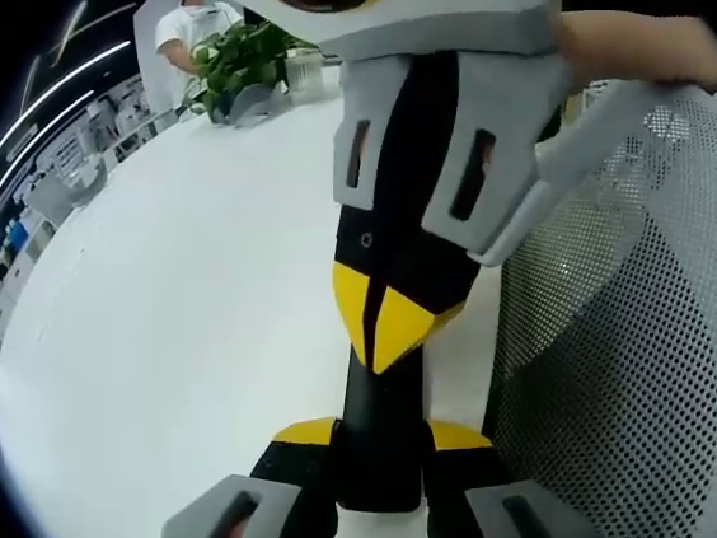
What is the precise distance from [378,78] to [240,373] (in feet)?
0.54

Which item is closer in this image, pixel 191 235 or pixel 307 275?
pixel 307 275

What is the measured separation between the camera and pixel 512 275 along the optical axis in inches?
6.83

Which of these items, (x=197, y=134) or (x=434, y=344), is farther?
(x=197, y=134)

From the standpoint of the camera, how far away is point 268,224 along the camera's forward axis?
0.23 m

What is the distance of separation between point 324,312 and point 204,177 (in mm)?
307

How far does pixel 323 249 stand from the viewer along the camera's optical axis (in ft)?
0.67

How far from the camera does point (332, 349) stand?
150mm

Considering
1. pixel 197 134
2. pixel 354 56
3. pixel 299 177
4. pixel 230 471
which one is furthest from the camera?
pixel 197 134

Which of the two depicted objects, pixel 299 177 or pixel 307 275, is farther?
pixel 299 177

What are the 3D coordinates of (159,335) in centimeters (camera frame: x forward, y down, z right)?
(16.3, 4.7, -15.7)

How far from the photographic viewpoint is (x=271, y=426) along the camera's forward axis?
0.396 feet

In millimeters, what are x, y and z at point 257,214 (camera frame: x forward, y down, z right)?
(246, -54, -99)

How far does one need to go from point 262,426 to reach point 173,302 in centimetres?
13.2

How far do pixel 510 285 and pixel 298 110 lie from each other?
1.814ft

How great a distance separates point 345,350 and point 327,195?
0.526 ft

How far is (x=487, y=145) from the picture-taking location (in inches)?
2.53

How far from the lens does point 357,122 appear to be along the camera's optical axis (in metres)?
0.09

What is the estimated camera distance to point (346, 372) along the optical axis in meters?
0.14

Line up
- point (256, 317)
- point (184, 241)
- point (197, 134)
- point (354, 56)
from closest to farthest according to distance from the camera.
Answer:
1. point (354, 56)
2. point (256, 317)
3. point (184, 241)
4. point (197, 134)

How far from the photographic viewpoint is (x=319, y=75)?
1.705ft

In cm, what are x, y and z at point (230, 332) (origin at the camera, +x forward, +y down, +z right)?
(16.2, 4.1, -8.6)

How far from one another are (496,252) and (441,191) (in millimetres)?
24
